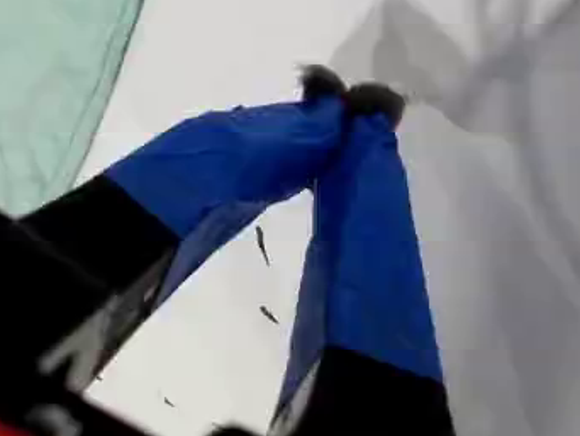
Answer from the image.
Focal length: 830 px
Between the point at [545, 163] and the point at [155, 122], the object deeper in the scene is the point at [155, 122].
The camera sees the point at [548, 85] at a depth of 16.5 centimeters.
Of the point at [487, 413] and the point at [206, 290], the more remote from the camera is the point at [206, 290].
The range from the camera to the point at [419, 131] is 18.8 centimeters.
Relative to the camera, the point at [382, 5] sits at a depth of 18.6 centimeters.
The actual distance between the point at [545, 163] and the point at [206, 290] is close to 12.3 centimeters.
